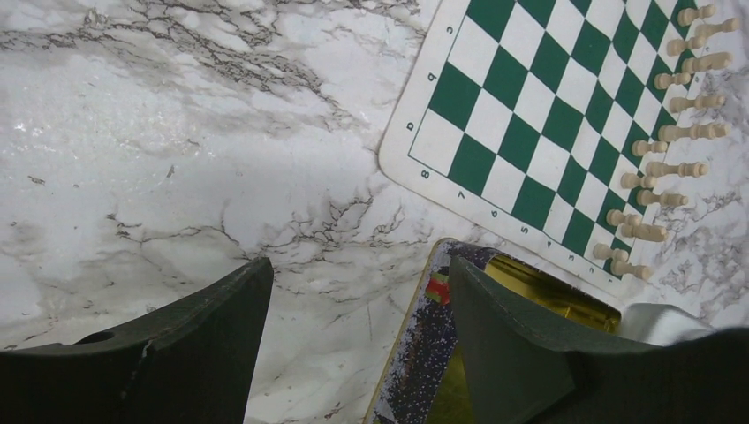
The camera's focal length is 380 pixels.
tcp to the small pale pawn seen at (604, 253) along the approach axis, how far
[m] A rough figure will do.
~0.13 meters
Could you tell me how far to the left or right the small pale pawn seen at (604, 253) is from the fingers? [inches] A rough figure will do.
right 9 inches
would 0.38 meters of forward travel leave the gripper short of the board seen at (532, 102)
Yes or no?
no
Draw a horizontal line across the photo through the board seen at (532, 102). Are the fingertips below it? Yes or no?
yes
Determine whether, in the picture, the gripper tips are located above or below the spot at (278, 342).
above
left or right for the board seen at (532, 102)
right
